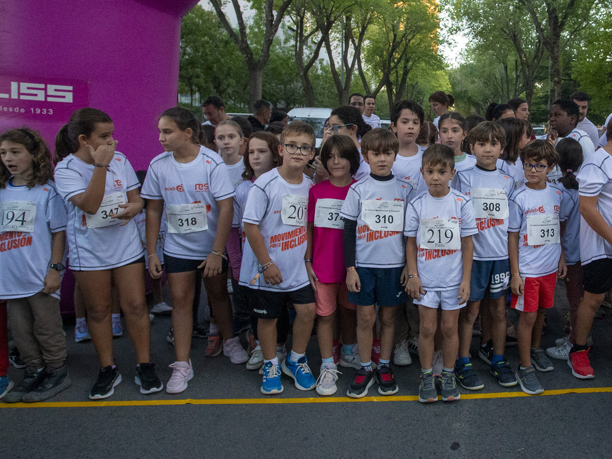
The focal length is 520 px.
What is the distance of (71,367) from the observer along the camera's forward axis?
3.95 meters

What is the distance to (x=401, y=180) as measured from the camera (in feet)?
11.6

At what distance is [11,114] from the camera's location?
13.8 ft

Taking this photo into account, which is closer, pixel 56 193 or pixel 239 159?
pixel 56 193

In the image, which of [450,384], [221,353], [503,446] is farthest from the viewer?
[221,353]

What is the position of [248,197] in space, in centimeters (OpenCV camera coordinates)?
(-37, -21, 340)

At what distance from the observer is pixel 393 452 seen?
287cm

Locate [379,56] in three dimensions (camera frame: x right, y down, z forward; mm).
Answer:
(4589, -10723, 32243)

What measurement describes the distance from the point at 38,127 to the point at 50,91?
12.2 inches

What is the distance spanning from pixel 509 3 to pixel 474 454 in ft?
96.7

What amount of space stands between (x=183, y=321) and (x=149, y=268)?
1.46ft

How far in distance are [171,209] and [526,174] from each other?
2455mm

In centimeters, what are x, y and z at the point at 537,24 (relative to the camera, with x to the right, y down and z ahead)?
(824, -727, 1847)

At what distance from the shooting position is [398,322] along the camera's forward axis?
3.97m

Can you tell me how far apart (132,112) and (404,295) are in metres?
2.94

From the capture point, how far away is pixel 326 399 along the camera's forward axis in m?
3.47

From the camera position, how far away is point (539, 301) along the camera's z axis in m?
3.67

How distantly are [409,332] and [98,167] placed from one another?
2.69 metres

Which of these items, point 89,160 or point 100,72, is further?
point 100,72

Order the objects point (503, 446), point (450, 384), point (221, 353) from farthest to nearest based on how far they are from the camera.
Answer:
point (221, 353) → point (450, 384) → point (503, 446)

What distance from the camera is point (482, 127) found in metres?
3.54

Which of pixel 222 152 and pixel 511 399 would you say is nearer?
pixel 511 399

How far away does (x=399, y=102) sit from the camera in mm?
4292
